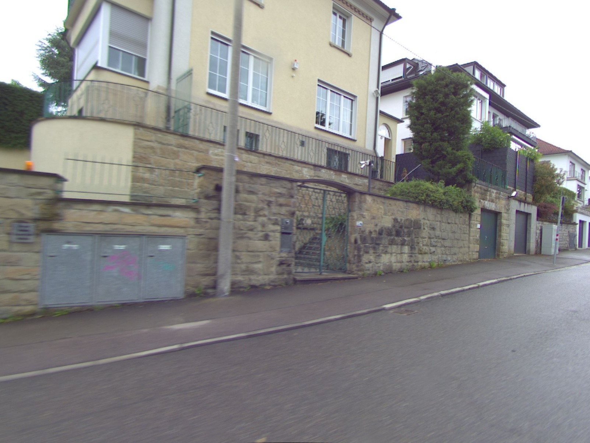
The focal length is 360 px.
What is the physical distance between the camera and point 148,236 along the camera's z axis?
7.02 metres

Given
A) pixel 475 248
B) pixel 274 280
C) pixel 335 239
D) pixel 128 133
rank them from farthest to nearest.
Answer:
pixel 475 248, pixel 335 239, pixel 128 133, pixel 274 280

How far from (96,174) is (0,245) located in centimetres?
365

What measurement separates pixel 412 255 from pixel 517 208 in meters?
11.0

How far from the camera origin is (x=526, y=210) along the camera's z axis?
20.5 metres

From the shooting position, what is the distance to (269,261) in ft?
27.8

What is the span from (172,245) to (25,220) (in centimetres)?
243

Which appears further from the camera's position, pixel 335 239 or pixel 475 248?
pixel 475 248

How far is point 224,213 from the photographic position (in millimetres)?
7548

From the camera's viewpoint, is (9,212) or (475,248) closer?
(9,212)

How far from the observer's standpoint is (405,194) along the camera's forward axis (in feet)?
39.9

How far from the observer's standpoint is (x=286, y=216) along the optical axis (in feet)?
28.9

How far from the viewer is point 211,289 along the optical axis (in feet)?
25.2

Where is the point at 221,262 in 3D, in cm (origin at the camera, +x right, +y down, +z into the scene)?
(-154, 82, 756)

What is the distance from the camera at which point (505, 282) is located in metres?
10.0

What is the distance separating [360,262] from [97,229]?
6757 mm

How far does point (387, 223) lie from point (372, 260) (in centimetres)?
131

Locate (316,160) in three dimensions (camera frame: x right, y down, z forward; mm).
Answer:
(919, -2579, 15891)

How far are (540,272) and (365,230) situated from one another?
6373mm

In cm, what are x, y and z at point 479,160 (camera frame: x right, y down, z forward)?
(807, -254, 1596)

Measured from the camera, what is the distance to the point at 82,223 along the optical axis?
6.43 metres

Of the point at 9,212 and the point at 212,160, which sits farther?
the point at 212,160

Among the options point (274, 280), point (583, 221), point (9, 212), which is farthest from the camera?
point (583, 221)
